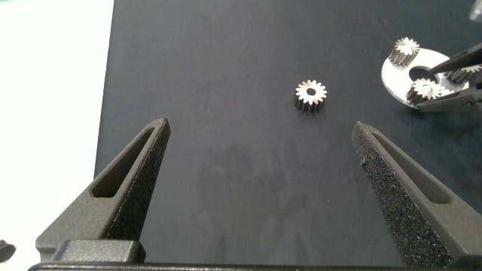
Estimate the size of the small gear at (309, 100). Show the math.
Actual size ~ 5.5 cm
Edge pixels: (308, 112), (312, 80)
Apparent size = sqrt((312 - 308)**2 + (112 - 80)**2) = 32 px
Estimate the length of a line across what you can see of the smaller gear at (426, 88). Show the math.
Actual size ~ 4.1 cm
Edge pixels: (417, 103), (431, 80)
Apparent size = sqrt((431 - 417)**2 + (103 - 80)**2) = 27 px
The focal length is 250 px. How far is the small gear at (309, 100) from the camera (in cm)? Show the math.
Depth = focal length * actual size / apparent size = 250 * 5.5 / 32 = 43.0 cm
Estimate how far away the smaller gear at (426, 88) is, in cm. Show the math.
Depth = focal length * actual size / apparent size = 250 * 4.1 / 27 = 38.0 cm
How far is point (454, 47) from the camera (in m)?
0.47
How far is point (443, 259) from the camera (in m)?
0.07
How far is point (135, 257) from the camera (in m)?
0.06
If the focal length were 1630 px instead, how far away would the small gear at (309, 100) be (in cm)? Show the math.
Depth = focal length * actual size / apparent size = 1630 * 5.5 / 32 = 280.2 cm
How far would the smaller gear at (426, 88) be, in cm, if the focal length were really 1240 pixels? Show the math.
Depth = focal length * actual size / apparent size = 1240 * 4.1 / 27 = 188.3 cm
